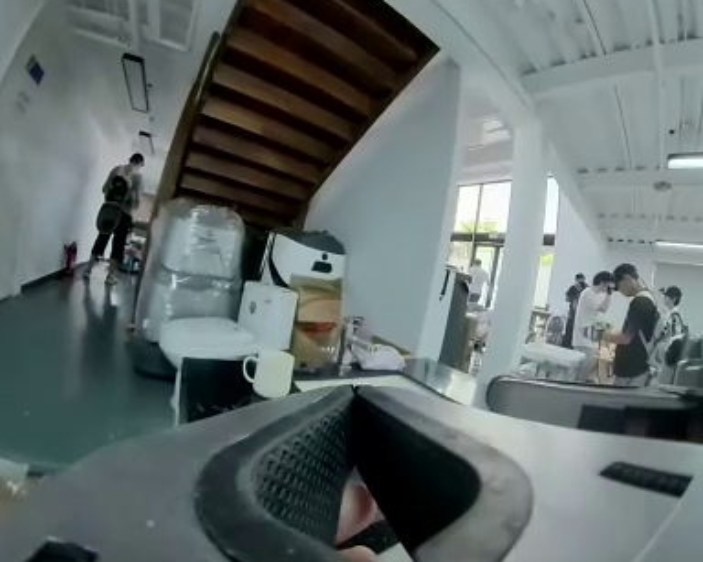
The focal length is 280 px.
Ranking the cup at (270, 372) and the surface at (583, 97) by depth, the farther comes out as the surface at (583, 97).
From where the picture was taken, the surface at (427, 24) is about 124 cm away.
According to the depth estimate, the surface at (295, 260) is 187 cm from the camera.
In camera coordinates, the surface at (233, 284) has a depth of 175 cm.
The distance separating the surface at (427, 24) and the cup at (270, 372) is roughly 198 cm.
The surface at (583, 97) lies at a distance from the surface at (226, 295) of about 330 cm.
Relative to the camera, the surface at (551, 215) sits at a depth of 599 cm.
